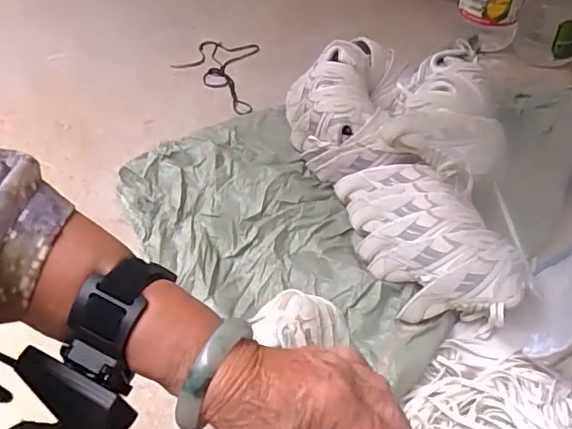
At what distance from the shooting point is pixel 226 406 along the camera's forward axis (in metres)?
0.278

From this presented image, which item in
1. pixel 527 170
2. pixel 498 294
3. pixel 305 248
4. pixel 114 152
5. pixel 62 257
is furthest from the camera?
pixel 114 152

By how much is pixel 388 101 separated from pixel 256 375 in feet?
3.240

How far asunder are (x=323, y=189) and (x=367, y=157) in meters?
0.119

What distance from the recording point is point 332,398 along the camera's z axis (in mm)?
277

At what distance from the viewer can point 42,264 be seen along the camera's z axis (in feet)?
0.982

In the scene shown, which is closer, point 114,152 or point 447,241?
point 447,241

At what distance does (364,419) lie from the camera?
286 millimetres

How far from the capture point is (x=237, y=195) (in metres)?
1.073

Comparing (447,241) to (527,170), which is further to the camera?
(527,170)

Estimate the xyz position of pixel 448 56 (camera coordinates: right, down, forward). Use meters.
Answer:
(0.311, -0.305, 1.050)

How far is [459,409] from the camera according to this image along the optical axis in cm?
73.0

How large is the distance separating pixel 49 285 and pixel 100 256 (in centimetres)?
3.1

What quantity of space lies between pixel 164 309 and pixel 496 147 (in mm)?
749

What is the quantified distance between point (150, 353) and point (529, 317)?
0.759 meters

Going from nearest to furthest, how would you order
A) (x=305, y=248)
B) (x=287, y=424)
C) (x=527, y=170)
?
1. (x=287, y=424)
2. (x=305, y=248)
3. (x=527, y=170)

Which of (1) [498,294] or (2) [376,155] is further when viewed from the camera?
(2) [376,155]

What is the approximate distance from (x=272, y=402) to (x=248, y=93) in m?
1.297

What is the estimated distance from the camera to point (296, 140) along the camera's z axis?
120.6 cm

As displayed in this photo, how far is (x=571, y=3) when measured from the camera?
134.6 centimetres

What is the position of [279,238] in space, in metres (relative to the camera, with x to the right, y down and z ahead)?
(-0.012, 0.045, 1.005)

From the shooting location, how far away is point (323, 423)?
0.278m

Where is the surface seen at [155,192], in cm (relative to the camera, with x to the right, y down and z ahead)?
(-26.9, -4.6, 112.4)
